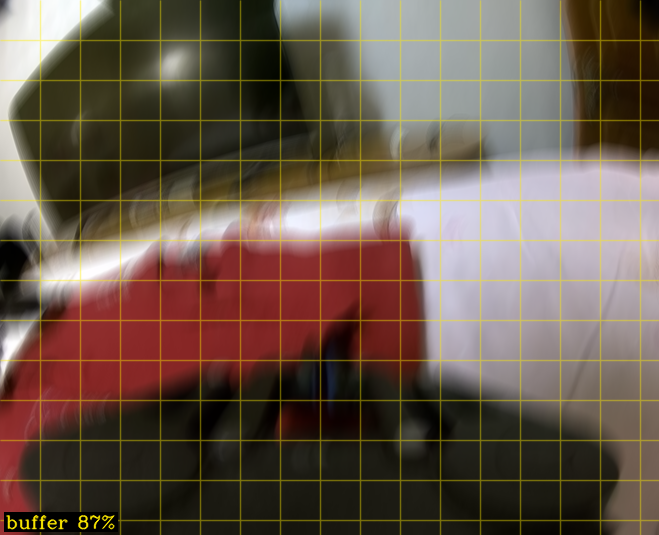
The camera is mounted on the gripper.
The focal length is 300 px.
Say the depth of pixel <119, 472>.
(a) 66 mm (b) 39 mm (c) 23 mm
(b)
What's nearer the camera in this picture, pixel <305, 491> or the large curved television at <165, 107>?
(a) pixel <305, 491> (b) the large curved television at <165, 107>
(a)
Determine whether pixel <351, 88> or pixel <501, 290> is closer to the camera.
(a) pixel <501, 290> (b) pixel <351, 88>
(a)
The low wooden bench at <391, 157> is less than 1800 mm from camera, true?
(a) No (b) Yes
(b)
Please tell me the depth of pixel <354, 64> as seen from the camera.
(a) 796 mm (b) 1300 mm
(a)
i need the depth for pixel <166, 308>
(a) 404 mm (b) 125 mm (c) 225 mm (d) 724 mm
(c)
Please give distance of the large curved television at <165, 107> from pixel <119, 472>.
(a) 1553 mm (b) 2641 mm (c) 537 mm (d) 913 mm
(d)
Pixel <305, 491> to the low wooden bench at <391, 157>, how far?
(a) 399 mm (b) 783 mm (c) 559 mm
(b)
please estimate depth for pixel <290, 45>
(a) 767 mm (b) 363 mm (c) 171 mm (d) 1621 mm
(a)
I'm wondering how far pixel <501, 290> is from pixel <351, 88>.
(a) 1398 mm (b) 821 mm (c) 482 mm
(b)
